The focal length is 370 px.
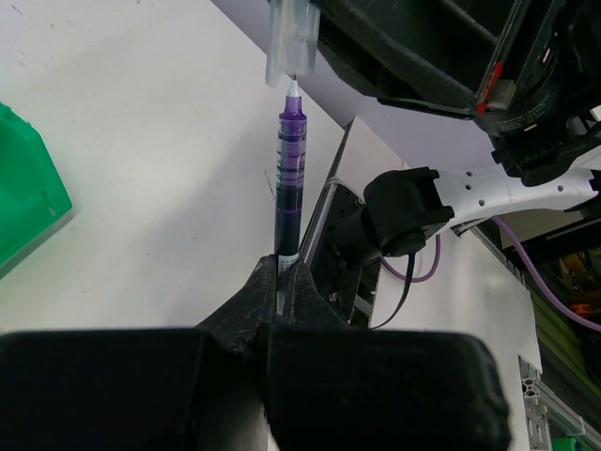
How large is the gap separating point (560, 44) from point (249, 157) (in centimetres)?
33.6

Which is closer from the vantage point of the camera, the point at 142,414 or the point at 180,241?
the point at 142,414

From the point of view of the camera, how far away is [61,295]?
0.896 feet

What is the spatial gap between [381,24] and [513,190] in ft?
1.178

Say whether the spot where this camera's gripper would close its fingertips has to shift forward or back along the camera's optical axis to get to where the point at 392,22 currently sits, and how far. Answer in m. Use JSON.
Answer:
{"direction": "back", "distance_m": 0.037}

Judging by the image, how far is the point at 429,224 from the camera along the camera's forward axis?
372 millimetres

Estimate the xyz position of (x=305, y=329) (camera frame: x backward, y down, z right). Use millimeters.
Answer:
(-36, 10, 0)

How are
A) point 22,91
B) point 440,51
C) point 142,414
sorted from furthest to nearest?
point 22,91 → point 440,51 → point 142,414

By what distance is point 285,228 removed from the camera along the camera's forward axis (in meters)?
0.136

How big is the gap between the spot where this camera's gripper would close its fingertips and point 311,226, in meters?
0.338

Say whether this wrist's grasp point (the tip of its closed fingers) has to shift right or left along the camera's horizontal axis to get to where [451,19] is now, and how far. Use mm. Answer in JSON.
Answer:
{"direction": "right", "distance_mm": 57}

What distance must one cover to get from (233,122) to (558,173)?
14.10 inches

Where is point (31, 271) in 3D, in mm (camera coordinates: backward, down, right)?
(-268, 31, -198)

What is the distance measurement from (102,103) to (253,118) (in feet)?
0.633

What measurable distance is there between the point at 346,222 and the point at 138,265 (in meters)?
0.245

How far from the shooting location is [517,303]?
0.814 meters

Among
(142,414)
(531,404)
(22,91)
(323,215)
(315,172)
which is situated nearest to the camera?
(142,414)

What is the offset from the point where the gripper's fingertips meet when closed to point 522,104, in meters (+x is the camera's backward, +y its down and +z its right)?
(-0.052, -0.085, 0.128)

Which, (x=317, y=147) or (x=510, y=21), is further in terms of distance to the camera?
(x=317, y=147)

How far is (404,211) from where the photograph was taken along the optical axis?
0.380m

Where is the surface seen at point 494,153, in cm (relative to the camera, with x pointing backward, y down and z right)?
(-28.3, -5.8, 15.0)

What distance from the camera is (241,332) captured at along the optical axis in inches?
3.05

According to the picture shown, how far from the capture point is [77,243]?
29.6 centimetres

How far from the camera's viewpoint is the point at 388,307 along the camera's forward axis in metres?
0.519

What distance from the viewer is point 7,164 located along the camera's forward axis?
25.0 cm

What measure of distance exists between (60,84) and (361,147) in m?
0.448
